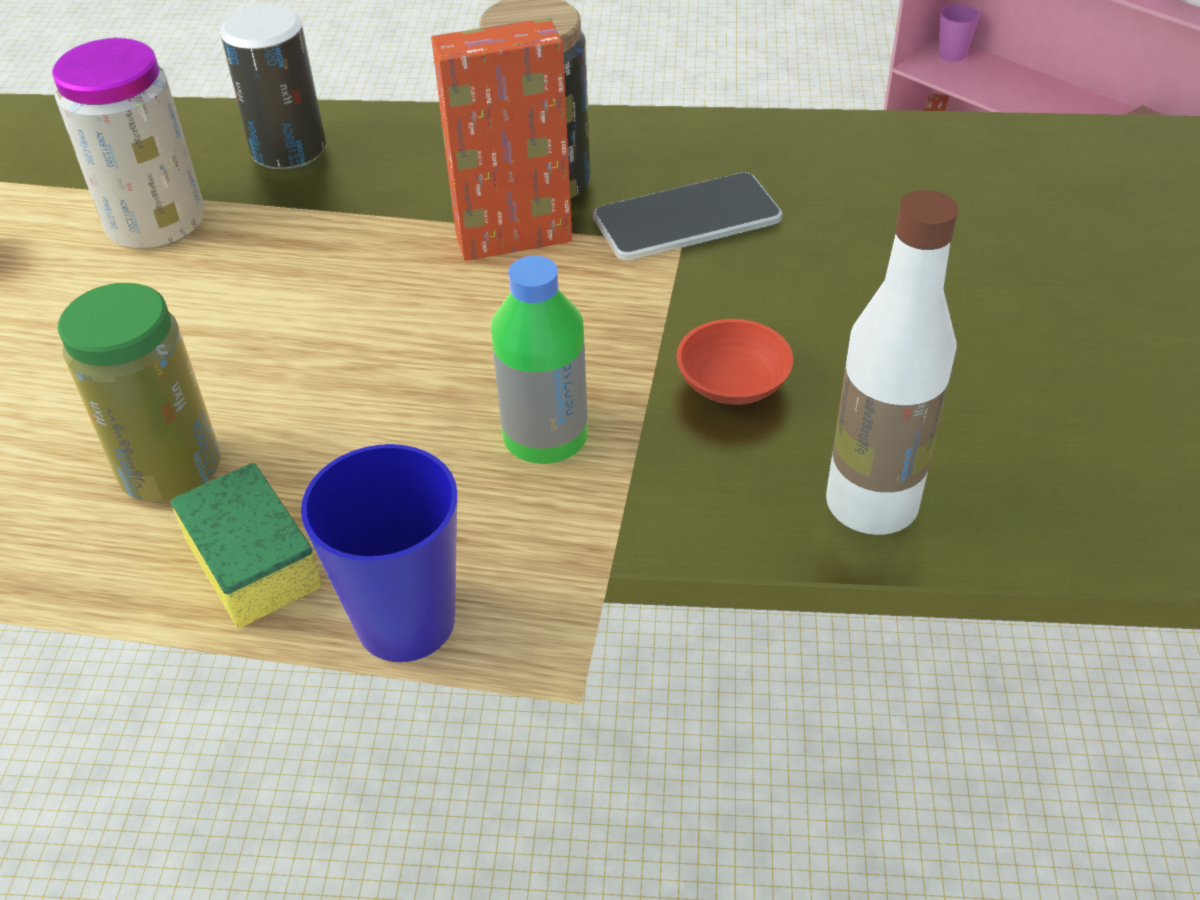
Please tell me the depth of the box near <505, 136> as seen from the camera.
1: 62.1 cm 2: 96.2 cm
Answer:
2
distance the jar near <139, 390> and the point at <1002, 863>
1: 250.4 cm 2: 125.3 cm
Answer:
2
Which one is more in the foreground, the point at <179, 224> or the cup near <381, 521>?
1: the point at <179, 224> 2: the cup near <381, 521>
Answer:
2
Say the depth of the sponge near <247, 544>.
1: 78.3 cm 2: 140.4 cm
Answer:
1
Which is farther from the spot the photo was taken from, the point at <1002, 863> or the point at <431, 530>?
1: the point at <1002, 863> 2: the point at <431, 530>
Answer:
1
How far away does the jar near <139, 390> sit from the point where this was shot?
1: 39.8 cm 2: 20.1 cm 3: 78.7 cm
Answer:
3
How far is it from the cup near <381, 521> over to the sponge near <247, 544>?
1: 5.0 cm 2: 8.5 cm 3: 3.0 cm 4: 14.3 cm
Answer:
2
